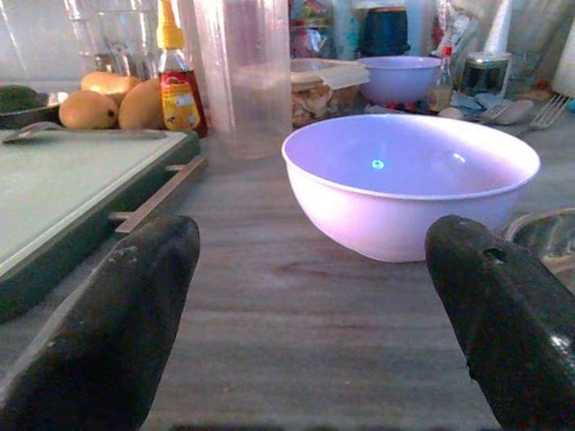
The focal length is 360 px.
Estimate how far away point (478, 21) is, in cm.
55.6
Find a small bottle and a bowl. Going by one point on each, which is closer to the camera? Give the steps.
Small bottle: at (182, 108), depth ≈ 42.1 cm
Bowl: at (374, 179), depth ≈ 26.1 cm
Compare the depths: 26.1 < 42.1
Answer: bowl
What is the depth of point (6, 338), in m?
0.17
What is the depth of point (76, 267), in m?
0.22
